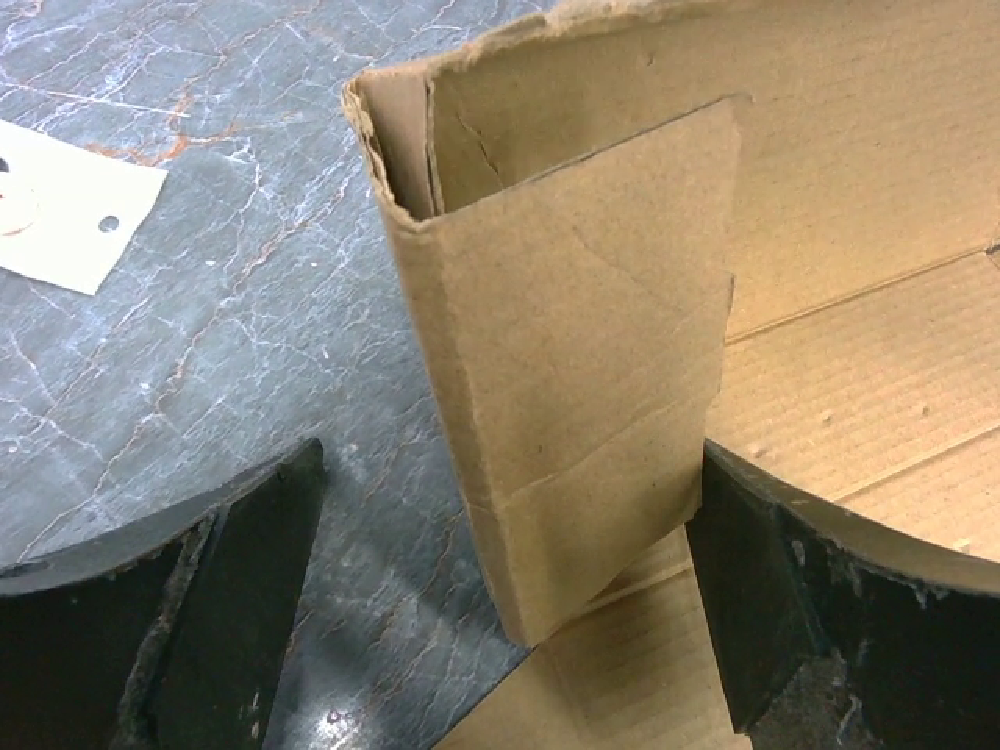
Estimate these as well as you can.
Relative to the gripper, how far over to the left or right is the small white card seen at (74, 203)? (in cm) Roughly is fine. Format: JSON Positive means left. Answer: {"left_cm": 13}
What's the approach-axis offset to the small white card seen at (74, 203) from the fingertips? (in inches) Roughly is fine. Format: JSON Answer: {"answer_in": 3}
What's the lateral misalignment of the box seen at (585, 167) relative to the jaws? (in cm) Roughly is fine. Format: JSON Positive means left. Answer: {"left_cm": -1}
